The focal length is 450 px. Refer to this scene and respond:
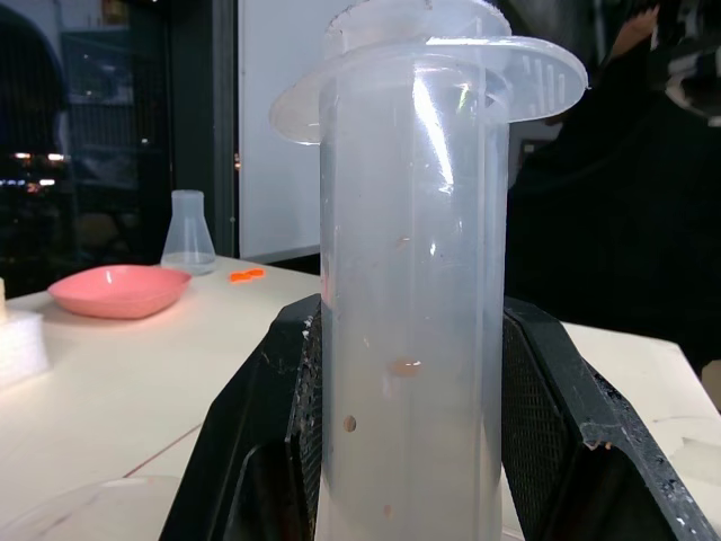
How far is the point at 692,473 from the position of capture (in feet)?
1.121

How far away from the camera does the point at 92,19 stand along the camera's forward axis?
3.307 ft

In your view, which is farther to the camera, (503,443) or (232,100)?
(232,100)

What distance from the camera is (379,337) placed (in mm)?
77

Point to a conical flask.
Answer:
(186,231)

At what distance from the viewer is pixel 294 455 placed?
61mm

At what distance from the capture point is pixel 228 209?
1.173 meters

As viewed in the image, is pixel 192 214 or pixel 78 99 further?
pixel 78 99

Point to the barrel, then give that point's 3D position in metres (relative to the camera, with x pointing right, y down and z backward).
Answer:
[411, 283], at (0.009, 0.002, -0.075)

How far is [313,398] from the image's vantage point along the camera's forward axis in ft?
0.258

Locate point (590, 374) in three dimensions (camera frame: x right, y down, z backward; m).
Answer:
(0.035, 0.016, -0.066)

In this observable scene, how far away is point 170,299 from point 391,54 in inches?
23.20

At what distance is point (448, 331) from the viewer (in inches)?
2.95

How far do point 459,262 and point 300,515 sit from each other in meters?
0.046

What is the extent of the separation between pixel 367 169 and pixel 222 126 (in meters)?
1.180

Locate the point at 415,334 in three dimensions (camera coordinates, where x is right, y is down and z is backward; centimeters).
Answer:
(0.9, 1.1, -7.5)

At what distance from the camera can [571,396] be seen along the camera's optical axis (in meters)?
0.062

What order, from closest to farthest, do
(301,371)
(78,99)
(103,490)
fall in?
(301,371)
(103,490)
(78,99)
